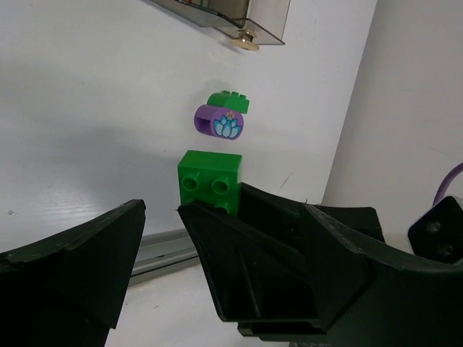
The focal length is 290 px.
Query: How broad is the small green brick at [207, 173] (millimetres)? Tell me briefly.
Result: 31 millimetres or so.
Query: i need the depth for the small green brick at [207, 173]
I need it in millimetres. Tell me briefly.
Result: Close to 144 millimetres.
